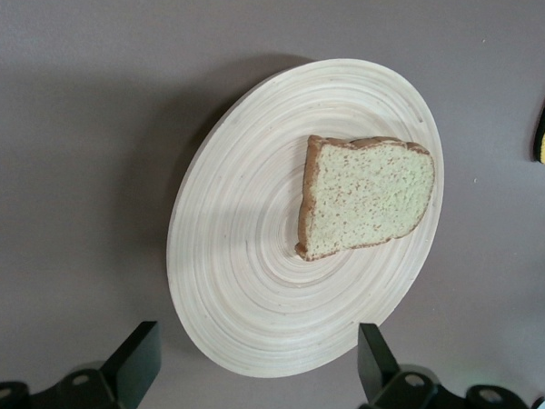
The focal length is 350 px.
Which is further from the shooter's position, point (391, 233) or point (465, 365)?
point (465, 365)

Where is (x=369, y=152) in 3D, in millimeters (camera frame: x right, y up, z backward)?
(88, 47, -319)

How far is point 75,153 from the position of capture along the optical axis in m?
0.241

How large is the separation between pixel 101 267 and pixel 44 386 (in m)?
0.105

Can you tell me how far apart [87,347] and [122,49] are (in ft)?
0.751

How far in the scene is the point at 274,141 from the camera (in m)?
0.288

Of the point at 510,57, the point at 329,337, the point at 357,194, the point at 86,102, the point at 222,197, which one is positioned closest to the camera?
the point at 86,102

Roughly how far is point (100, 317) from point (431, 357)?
53.2 centimetres

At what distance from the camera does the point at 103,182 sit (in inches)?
10.01

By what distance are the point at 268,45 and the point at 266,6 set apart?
0.028m

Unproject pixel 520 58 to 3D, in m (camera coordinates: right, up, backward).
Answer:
(0.326, 0.192, -0.456)

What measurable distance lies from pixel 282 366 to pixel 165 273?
0.501ft

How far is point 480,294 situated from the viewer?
59.9 centimetres

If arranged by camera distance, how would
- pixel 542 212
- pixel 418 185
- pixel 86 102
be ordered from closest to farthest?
1. pixel 86 102
2. pixel 418 185
3. pixel 542 212

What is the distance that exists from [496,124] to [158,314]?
0.485 metres

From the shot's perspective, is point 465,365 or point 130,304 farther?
point 465,365

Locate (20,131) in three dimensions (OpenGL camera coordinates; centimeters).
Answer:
(-15.7, 4.5, -22.2)

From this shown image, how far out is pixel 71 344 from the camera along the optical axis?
0.905ft

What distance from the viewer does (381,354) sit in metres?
0.121

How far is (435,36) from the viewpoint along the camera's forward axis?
37.2 centimetres

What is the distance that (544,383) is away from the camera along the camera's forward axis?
3.164 ft

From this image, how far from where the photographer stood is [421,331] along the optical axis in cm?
53.7

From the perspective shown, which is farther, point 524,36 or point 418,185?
point 524,36
